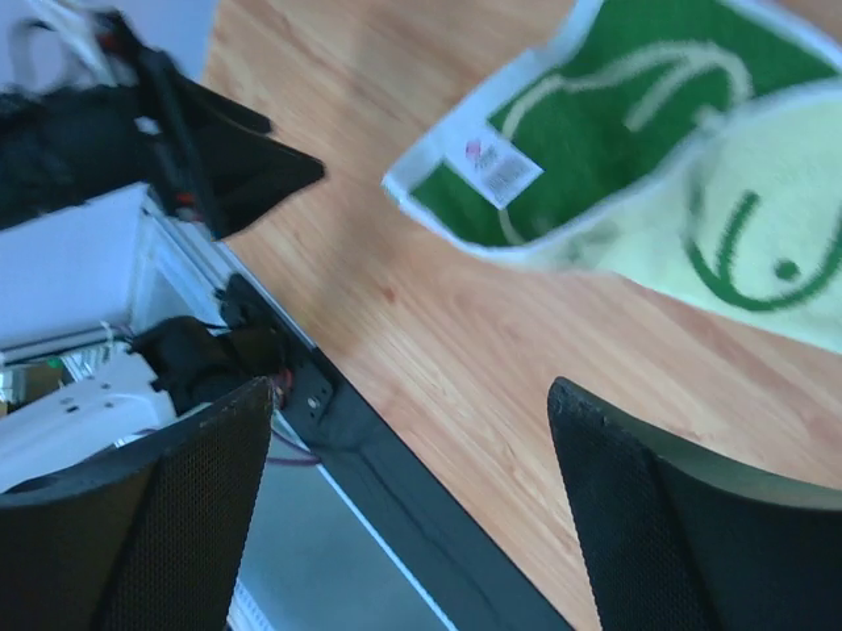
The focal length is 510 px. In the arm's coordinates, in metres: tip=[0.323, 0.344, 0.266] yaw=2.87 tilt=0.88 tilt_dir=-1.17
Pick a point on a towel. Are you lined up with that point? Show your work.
Towel: at (655, 147)
Going straight down, the gripper lands at: (633, 279)
Offset right in the image: about 0.007 m
Offset up in the image: about 0.083 m
Image right, in the arm's axes = (cos(yaw), sin(yaw)) = (cos(2.87), sin(2.87)) = (-0.963, 0.268)
Image up, in the arm's axes = (-sin(yaw), cos(yaw)) = (-0.268, -0.963)
Move = offset right * image right + offset up * image up = 0.007 * (-0.963, 0.268) + 0.083 * (-0.268, -0.963) = (-0.029, -0.078) m
Goal = tip + move = (0.323, 0.344) + (-0.029, -0.078) = (0.294, 0.266) m
Length of the move = sqrt((-0.029)^2 + (-0.078)^2) = 0.083 m
Lined up (within 0.02 m)? 0.083 >= 0.02, so no
